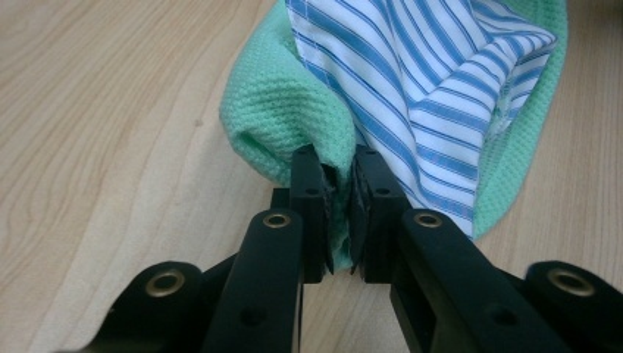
Where in the image do you see the green cloth, and how far from the camera (in meters)?
<294, 111>, 0.101 meters

